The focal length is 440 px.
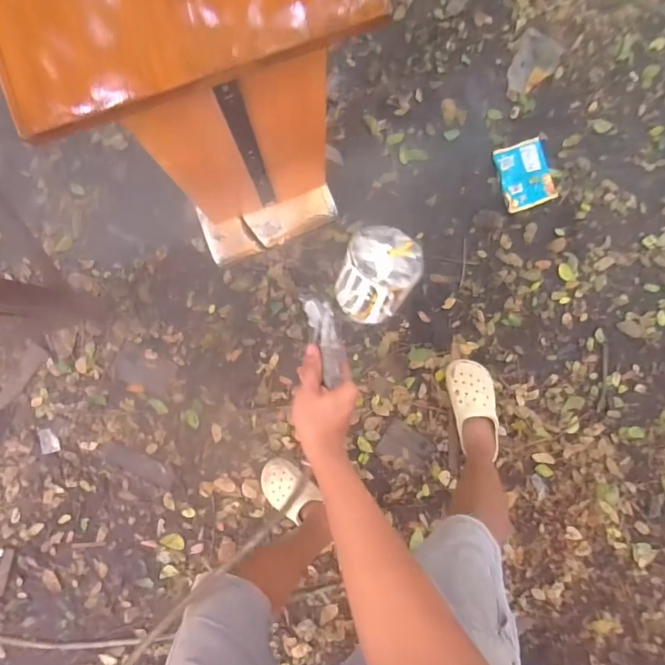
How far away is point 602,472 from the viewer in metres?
1.077

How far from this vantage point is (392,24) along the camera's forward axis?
110.0cm

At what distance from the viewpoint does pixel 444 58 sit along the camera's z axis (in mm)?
1106

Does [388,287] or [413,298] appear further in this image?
[413,298]

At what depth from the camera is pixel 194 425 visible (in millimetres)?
1100

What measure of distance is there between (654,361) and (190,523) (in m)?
1.236

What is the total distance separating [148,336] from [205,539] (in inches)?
21.08

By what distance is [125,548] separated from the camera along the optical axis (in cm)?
111.6

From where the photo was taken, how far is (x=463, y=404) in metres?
1.037

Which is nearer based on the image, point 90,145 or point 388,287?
point 388,287

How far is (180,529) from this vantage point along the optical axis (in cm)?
110.4

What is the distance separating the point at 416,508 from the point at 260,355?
55.0 centimetres

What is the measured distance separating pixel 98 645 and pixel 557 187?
5.346 feet

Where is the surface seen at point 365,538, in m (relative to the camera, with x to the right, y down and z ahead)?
(0.032, 0.200, 0.424)

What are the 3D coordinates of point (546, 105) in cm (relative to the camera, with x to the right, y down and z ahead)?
(54.2, -57.5, 110.6)

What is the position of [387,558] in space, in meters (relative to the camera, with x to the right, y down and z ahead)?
(0.051, 0.212, 0.411)

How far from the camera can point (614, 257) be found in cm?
110.4

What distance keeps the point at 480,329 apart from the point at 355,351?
0.328m

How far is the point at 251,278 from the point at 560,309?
796mm

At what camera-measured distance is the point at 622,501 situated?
3.525ft
